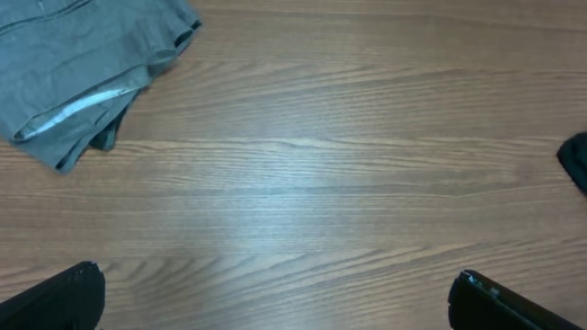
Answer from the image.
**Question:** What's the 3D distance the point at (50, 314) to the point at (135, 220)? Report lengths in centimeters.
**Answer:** In the real scene, the point at (50, 314) and the point at (135, 220) are separated by 44 cm, point to point.

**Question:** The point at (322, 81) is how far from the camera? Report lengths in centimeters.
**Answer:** The camera sees the point at (322, 81) at a depth of 57 cm.

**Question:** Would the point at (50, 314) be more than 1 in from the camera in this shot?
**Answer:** yes

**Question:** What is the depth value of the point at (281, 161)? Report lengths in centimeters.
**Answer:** Relative to the camera, the point at (281, 161) sits at a depth of 53 cm.

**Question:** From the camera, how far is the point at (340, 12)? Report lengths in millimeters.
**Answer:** The point at (340, 12) has a depth from the camera of 598 mm.

